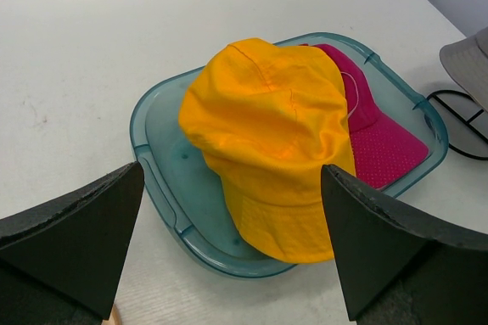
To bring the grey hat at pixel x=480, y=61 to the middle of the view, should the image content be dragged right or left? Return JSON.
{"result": "left"}
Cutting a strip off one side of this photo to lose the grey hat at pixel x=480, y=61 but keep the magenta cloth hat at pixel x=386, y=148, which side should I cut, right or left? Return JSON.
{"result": "right"}
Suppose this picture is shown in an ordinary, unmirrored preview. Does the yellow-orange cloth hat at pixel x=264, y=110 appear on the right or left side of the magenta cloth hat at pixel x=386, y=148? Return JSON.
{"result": "left"}
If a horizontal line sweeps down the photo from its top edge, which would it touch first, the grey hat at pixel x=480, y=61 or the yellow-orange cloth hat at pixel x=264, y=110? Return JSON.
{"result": "the grey hat"}
